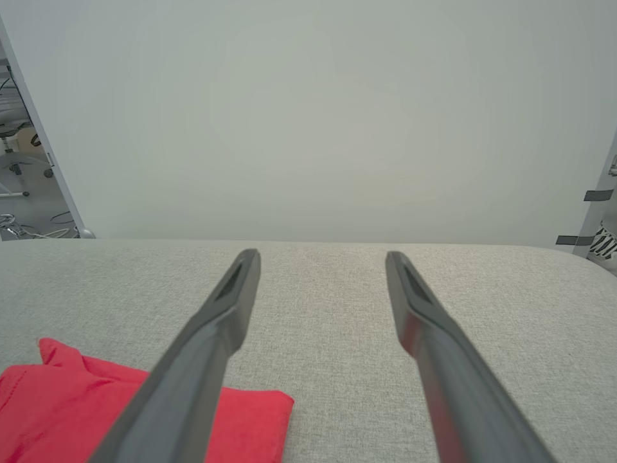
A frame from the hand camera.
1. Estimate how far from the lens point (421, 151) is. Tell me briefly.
Point (421, 151) has a depth from the camera of 57.8 cm.
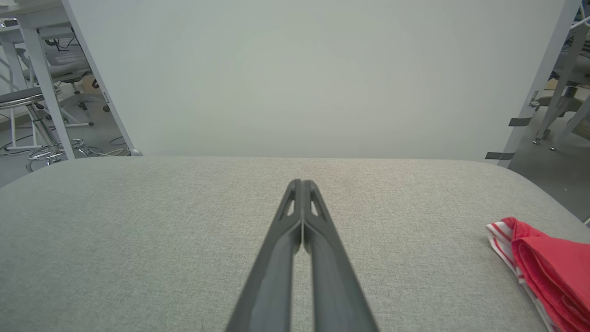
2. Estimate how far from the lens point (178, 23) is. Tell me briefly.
Point (178, 23) has a depth from the camera of 56.5 cm.
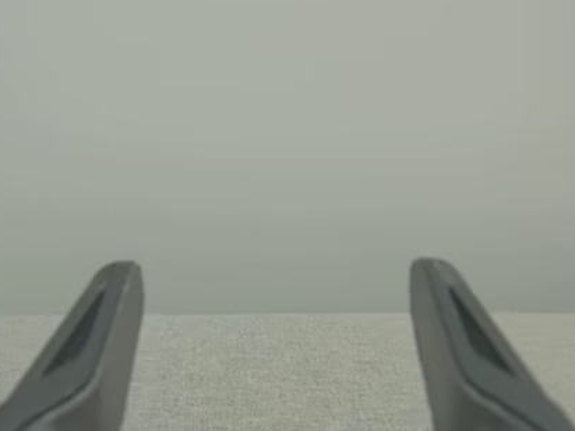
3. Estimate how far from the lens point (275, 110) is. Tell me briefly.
Point (275, 110) has a depth from the camera of 64.6 cm.
